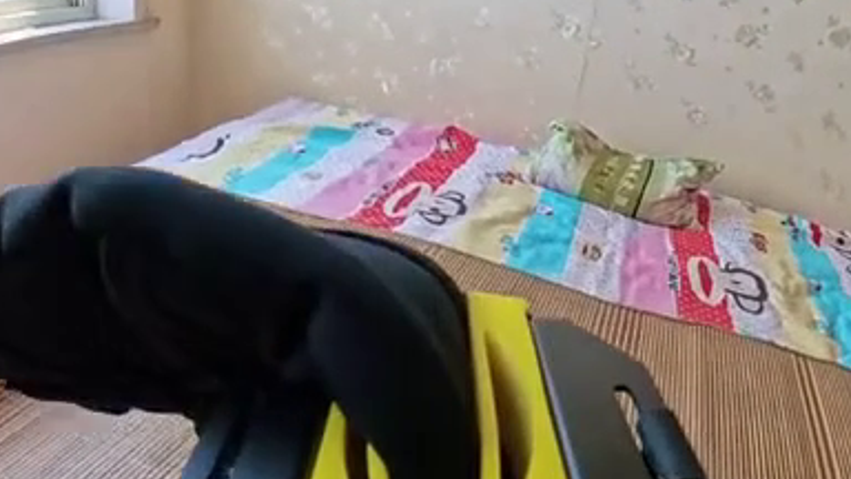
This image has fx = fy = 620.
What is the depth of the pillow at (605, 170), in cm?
192.3
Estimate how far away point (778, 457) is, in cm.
94.9
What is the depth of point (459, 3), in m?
2.053
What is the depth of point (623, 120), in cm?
204.7
